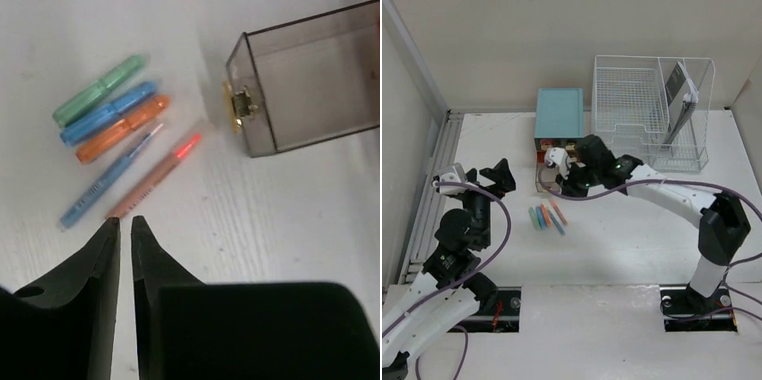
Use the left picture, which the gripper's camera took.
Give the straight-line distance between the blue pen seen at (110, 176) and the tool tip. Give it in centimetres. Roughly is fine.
14
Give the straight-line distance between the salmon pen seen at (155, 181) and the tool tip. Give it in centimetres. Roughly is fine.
14
